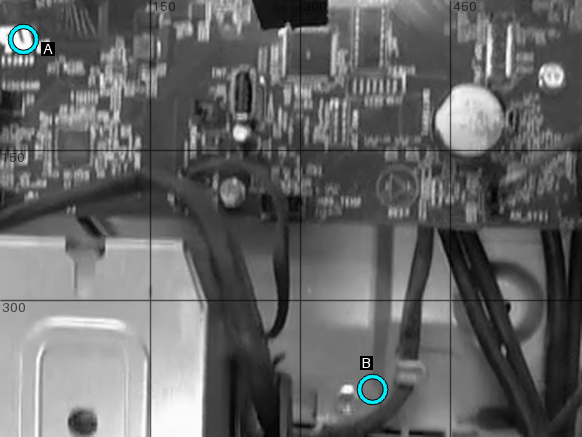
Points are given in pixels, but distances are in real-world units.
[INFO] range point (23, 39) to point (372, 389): 0.158 m
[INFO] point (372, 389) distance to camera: 0.216 m
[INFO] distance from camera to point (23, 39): 0.229 m
